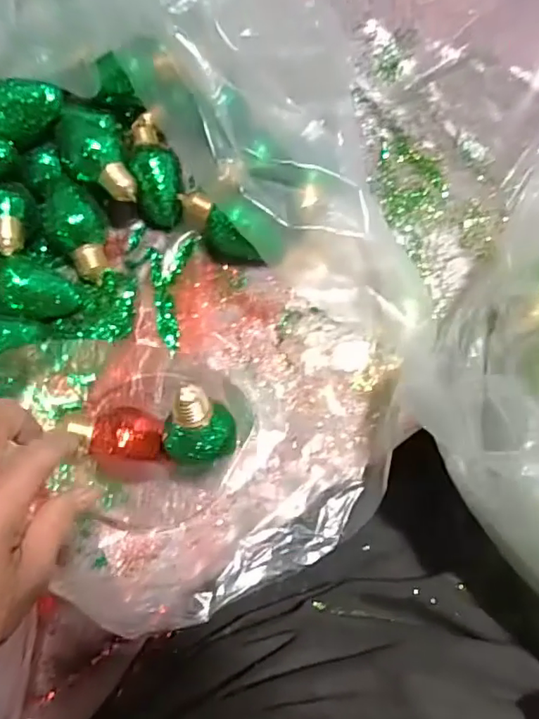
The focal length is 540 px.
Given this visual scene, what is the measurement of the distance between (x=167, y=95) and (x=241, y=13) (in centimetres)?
9.3

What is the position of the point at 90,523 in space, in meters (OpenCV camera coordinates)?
(-0.139, 0.127, 0.419)

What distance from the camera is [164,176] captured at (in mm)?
489

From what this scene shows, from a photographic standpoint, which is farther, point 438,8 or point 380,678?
point 438,8

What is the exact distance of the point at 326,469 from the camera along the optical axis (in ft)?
1.391

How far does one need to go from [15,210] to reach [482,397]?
16.47 inches

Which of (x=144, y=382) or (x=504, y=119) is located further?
(x=504, y=119)

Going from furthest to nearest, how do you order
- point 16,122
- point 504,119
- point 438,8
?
point 438,8 → point 504,119 → point 16,122

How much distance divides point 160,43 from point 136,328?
218 mm

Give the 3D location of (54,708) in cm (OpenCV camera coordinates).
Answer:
(-14.8, 24.0, 37.3)

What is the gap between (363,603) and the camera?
1.145ft

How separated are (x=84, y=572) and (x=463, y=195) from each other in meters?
0.469

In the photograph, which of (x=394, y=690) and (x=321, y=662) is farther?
(x=321, y=662)

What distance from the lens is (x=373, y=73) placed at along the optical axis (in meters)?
0.588

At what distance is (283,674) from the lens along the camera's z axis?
27.3 centimetres

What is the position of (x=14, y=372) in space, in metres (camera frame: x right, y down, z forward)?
(-0.200, 0.010, 0.426)

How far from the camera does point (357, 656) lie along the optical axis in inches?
10.79

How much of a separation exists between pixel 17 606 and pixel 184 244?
12.96 inches

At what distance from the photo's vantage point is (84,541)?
411mm

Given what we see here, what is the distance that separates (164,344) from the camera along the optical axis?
46.9 centimetres

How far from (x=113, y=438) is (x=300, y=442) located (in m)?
0.145

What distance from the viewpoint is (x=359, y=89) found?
57.7 centimetres

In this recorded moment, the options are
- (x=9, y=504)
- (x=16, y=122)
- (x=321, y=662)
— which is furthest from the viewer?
(x=16, y=122)
